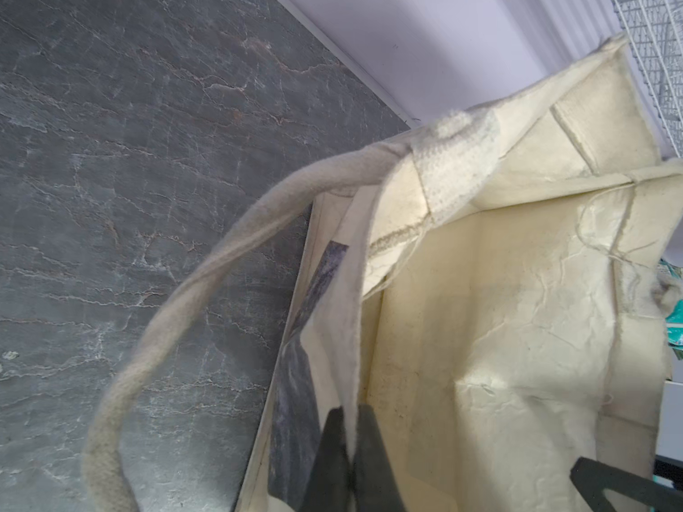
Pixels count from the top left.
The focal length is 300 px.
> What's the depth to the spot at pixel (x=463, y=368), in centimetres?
25.9 centimetres
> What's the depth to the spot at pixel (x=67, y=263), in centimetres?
23.2 centimetres
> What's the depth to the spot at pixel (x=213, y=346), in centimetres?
28.0 centimetres
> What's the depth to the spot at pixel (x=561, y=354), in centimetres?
22.0 centimetres
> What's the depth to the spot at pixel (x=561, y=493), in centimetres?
19.6 centimetres
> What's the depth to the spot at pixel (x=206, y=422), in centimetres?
27.1 centimetres
